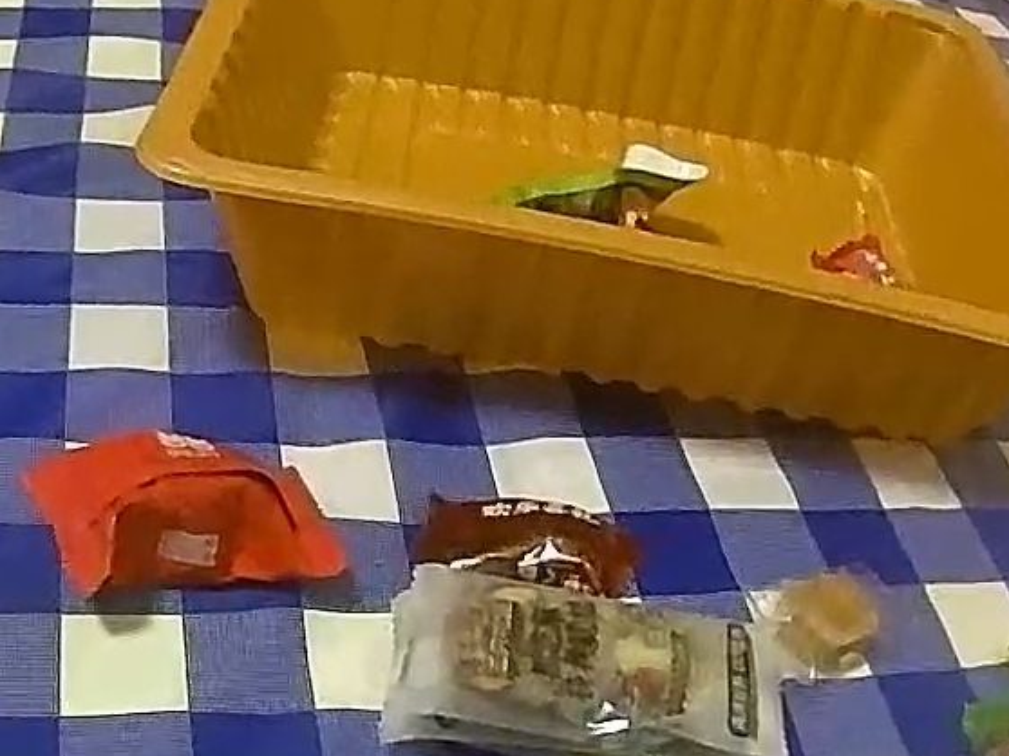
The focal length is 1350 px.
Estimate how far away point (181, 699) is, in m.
0.292
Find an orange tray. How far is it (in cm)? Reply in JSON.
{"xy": [377, 66], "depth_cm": 48.4}
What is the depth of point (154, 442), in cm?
30.8
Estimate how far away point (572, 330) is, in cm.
36.0
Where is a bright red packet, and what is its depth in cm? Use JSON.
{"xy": [145, 507], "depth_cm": 29.5}
